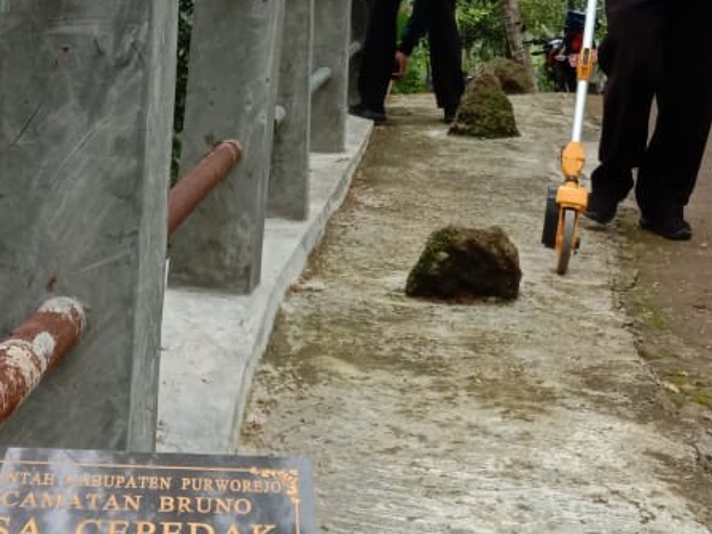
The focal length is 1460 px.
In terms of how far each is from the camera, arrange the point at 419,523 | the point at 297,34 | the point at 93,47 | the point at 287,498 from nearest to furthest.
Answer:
1. the point at 287,498
2. the point at 93,47
3. the point at 419,523
4. the point at 297,34

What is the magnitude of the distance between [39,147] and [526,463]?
53.2 inches

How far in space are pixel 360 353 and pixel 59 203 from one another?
1.70m

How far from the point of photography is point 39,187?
2.07 m

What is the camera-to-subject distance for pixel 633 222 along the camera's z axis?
5572mm

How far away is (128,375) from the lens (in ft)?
6.90

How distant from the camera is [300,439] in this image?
121 inches

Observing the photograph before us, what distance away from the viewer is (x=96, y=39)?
2.02 m

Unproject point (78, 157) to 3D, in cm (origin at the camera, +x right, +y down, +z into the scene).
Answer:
(-38, -15, 205)

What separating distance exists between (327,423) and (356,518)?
48cm

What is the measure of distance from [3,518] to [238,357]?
1.61m

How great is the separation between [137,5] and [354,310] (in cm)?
215

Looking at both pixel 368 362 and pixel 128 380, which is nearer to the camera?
pixel 128 380

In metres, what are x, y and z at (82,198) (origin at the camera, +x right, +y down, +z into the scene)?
(-0.38, -0.10, 2.06)

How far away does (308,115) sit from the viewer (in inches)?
181

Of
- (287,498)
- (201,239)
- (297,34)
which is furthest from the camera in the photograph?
(297,34)

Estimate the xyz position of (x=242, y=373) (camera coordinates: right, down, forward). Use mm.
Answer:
(-232, 218, 3048)

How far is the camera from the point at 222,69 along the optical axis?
11.3ft

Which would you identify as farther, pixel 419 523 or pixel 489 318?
pixel 489 318

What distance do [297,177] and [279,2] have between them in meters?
1.11

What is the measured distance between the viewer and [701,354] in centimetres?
395

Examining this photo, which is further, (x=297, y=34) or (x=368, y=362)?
(x=297, y=34)

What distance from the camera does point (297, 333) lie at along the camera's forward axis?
12.4ft
